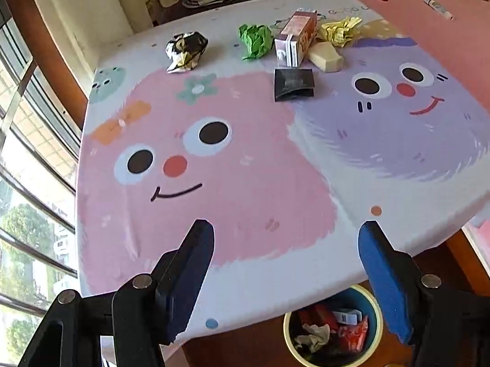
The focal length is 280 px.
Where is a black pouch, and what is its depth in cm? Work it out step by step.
Pixel: (294, 83)
Edges: (273, 84), (314, 84)
Apparent size = 314 - 273 = 41 px
Actual size ≈ 6.3 cm
Depth = focal length × actual size / apparent size = 280 × 6.3 / 41 = 43.0 cm
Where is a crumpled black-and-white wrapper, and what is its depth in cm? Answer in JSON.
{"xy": [184, 51], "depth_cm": 44.1}
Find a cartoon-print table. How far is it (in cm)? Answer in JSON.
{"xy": [273, 165], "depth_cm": 34.5}
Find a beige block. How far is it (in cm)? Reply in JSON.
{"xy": [325, 58], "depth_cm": 43.3}
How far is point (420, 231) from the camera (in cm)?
28.7
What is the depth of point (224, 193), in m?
0.325
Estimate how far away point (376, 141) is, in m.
0.361
